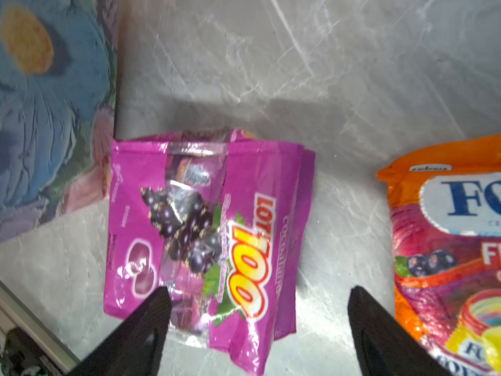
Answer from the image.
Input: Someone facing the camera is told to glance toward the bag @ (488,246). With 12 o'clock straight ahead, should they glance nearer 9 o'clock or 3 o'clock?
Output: 9 o'clock
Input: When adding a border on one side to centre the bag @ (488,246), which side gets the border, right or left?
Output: right
